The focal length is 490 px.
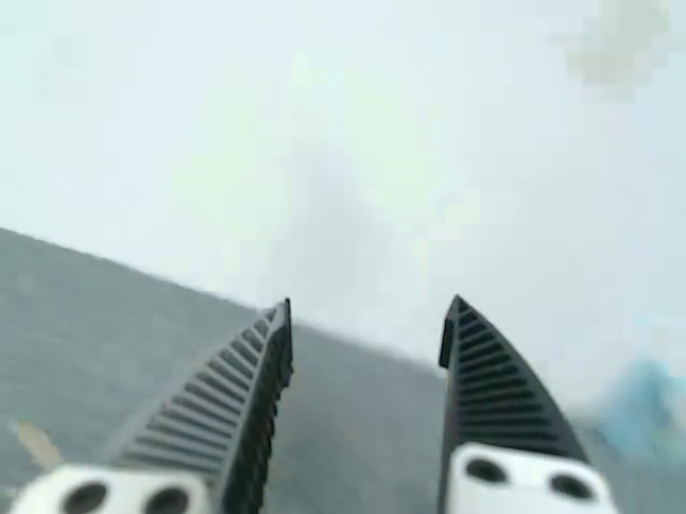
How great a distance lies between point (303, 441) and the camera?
417 millimetres

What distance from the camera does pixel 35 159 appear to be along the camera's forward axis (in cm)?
44.6

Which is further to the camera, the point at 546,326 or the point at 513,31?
the point at 546,326

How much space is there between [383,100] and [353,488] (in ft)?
1.066

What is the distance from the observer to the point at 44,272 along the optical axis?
438 millimetres

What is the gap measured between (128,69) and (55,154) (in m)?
0.114

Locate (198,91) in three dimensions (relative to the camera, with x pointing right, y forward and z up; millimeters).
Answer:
(-111, 403, 132)

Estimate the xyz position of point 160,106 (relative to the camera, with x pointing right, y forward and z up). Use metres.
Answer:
(-0.145, 0.412, 0.122)

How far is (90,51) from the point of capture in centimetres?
39.3

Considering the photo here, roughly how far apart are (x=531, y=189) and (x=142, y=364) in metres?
0.372

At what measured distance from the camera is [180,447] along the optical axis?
0.084 metres

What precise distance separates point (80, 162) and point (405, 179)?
29.4 cm

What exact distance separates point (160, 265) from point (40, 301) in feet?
0.370

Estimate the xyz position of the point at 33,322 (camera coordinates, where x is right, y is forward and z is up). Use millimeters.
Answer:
(-250, 409, -59)

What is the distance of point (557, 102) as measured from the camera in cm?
38.6

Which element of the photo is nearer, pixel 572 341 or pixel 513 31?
pixel 513 31

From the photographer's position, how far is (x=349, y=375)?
1.572 ft

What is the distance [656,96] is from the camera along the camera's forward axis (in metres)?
0.378

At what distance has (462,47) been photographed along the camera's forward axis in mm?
371

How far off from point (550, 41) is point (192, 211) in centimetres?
33.3
